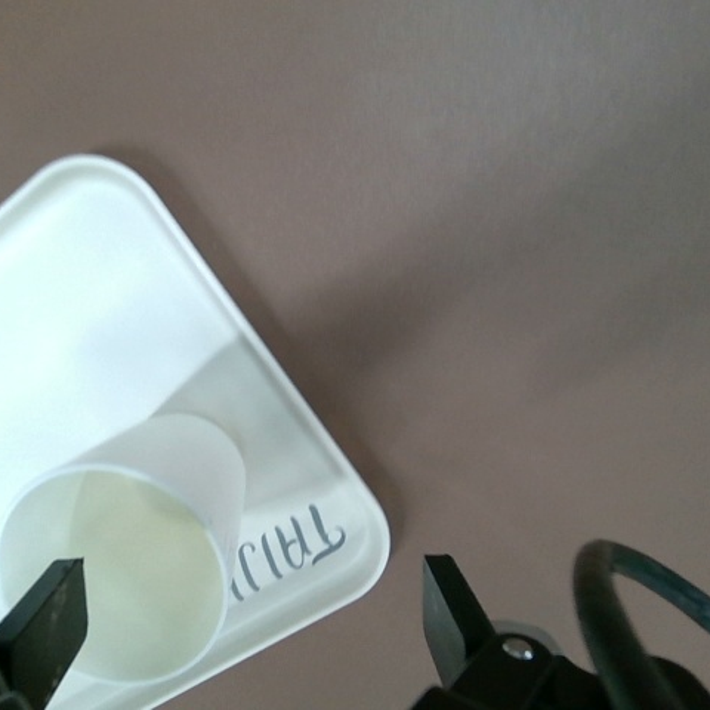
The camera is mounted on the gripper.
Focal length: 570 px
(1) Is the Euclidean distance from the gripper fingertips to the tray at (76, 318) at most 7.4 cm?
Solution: No
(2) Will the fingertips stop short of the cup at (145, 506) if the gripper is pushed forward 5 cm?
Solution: Yes
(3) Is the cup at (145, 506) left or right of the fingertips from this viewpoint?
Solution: left
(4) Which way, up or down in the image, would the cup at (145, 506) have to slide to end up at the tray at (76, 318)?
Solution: up
